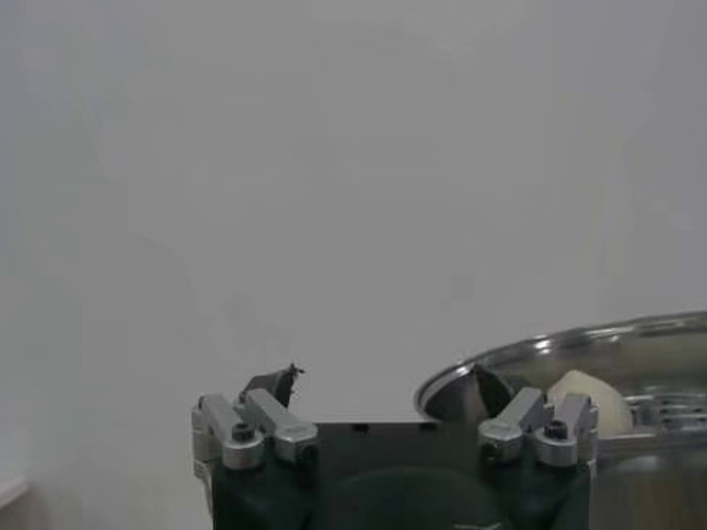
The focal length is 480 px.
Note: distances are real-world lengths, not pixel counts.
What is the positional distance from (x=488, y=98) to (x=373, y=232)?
9.28 inches

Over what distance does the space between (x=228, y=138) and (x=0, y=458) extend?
0.52m

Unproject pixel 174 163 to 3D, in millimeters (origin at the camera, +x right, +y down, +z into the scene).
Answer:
(-234, -133, 625)

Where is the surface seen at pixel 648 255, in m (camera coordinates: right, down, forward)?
(0.400, -0.013, 0.631)

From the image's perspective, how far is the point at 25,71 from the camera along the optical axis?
61.5 centimetres

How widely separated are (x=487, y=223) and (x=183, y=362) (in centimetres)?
44.6

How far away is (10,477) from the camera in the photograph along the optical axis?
63.1 cm

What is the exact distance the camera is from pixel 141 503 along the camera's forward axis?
63.8cm

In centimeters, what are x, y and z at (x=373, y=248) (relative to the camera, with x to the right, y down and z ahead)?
(2.7, -2.2, 63.2)

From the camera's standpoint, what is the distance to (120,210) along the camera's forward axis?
625mm

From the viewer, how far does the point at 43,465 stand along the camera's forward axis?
2.077 ft

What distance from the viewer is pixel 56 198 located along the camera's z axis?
622 millimetres

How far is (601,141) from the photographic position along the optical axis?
62.9 centimetres

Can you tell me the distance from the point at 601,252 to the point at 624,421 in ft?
1.05

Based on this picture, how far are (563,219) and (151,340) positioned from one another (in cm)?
57.4

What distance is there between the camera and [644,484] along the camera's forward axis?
20.3 cm

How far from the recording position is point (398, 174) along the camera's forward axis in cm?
63.0

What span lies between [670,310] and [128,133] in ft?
2.50
